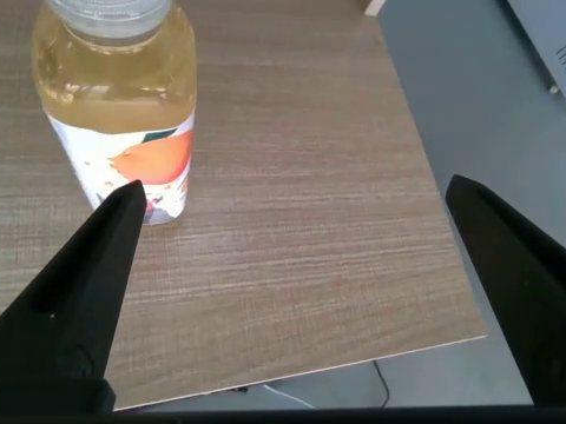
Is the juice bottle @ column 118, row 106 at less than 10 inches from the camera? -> yes
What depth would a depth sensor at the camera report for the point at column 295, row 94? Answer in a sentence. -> The depth at the point at column 295, row 94 is 13.7 inches.
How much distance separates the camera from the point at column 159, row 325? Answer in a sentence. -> The camera sees the point at column 159, row 325 at a depth of 9.7 inches.
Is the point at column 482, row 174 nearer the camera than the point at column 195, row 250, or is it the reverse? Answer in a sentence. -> Between the point at column 482, row 174 and the point at column 195, row 250, the one more in the foreground is the point at column 195, row 250.
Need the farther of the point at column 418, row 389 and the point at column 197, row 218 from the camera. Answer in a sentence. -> Of the point at column 418, row 389 and the point at column 197, row 218, the more remote from the camera is the point at column 418, row 389.
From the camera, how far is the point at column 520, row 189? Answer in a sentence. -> Seen from the camera, the point at column 520, row 189 lies at a depth of 58.8 inches.
